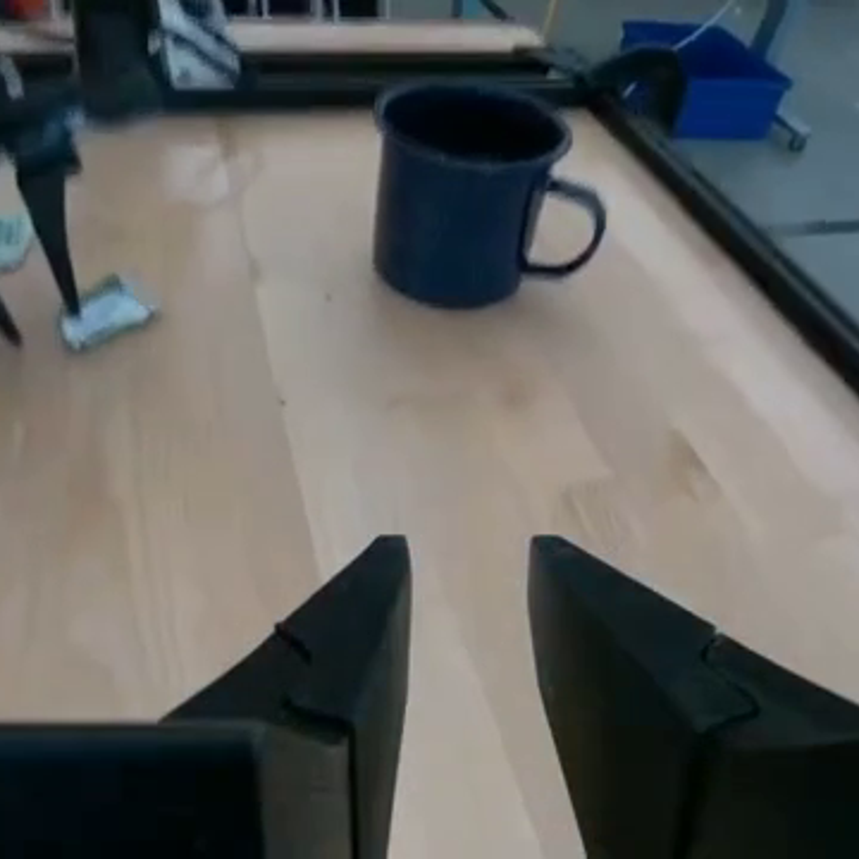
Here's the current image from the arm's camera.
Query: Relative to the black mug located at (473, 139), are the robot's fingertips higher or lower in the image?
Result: Lower.
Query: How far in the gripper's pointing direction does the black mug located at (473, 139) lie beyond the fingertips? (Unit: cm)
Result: 35.3 centimetres.
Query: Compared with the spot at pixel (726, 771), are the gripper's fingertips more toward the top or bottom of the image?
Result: Top.
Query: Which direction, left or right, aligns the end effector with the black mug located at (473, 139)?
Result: Right.
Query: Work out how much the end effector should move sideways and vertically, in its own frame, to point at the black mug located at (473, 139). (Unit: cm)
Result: 3.5 centimetres to the right, 5.8 centimetres up.
